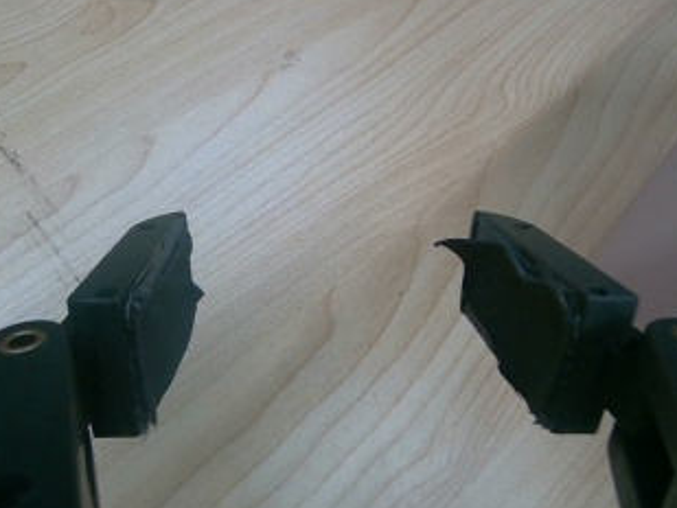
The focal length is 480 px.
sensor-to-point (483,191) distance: 22 centimetres
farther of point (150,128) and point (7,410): Point (150,128)
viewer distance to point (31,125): 18 centimetres
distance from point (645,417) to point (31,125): 21 centimetres
